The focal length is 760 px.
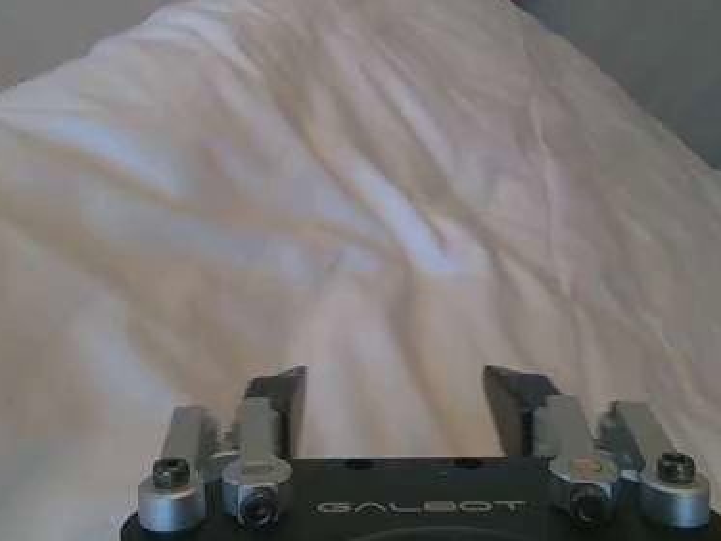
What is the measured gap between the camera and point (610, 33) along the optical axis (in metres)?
3.407

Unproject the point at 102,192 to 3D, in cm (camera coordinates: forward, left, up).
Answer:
(27.8, 9.5, 2.9)

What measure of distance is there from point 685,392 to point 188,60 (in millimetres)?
354

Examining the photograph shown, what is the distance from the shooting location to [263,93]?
0.405 m

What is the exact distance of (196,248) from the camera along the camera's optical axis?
293 millimetres

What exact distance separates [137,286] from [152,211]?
0.142 feet

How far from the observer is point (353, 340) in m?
0.311

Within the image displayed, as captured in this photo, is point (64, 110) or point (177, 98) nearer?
point (64, 110)

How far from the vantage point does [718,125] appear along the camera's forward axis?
3.554 m

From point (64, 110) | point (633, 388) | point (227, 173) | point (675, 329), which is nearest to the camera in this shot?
point (64, 110)

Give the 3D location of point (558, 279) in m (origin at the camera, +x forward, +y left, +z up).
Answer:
(0.470, -0.123, -0.005)

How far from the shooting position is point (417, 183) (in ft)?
1.543

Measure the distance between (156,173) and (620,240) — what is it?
440 mm

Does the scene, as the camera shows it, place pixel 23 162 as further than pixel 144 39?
No

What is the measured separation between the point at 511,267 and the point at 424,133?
0.522ft

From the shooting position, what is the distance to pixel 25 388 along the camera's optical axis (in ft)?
0.664

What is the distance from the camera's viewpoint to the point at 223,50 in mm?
426

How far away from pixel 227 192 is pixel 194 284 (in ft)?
0.205

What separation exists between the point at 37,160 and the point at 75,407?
4.13 inches

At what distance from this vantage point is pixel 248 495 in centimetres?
12.8

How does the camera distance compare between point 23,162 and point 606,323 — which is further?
point 606,323

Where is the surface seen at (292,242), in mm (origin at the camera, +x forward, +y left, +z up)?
(338, 30, 13)

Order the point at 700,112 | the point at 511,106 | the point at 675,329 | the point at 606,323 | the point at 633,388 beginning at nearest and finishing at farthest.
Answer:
the point at 633,388, the point at 606,323, the point at 675,329, the point at 511,106, the point at 700,112
